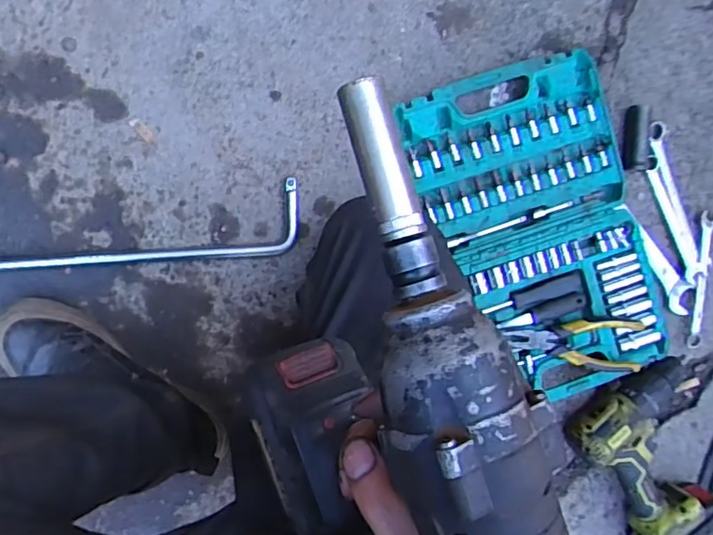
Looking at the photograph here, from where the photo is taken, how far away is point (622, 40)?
27.21 inches

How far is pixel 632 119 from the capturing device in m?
0.689

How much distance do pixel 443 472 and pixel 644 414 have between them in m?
0.596

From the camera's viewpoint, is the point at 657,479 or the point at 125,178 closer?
the point at 125,178

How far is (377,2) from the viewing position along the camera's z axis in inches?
25.77

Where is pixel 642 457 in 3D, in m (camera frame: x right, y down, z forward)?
(0.351, 0.233, 0.700)

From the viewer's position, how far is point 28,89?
2.076 feet

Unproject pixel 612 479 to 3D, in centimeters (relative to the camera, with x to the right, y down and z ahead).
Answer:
(33.0, 27.3, 73.4)

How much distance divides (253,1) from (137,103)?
174 millimetres

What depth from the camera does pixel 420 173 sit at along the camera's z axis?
0.657 meters

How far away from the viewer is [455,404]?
20.4 cm

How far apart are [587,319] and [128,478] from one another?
52.4cm

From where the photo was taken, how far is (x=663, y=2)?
69.7 cm

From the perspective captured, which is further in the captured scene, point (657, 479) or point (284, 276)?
point (657, 479)

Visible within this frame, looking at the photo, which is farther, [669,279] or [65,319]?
[669,279]

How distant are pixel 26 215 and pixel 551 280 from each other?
0.610m

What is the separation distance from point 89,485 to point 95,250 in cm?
29.0

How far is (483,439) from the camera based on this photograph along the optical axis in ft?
0.665

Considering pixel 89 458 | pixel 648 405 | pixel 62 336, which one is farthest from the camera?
pixel 648 405

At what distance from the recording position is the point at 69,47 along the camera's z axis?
0.631 m

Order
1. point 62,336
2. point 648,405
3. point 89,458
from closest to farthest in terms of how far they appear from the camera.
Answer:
1. point 89,458
2. point 62,336
3. point 648,405

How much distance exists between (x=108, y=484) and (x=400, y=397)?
0.373 meters

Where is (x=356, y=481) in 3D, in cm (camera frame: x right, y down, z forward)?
(0.0, 10.0, 26.7)
